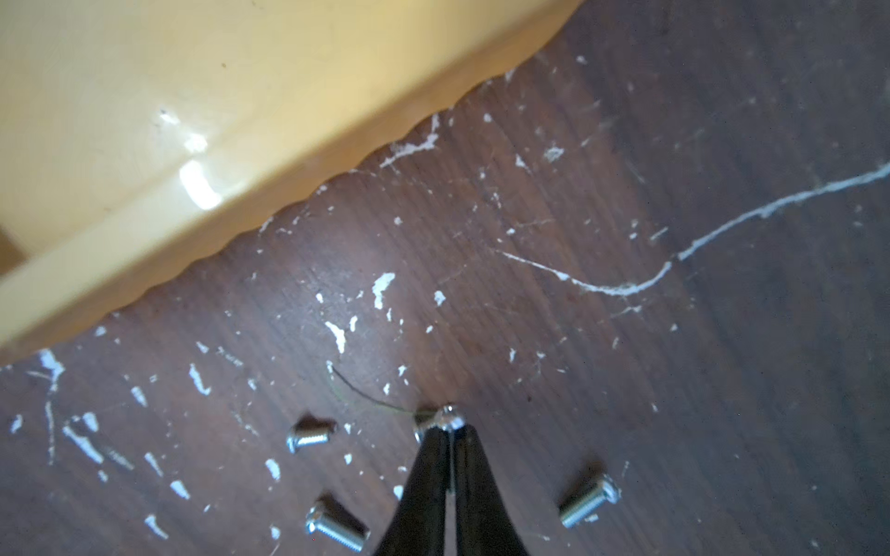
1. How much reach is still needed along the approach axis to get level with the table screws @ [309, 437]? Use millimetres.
About 11 mm
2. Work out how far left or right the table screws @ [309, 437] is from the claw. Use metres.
0.048 m left
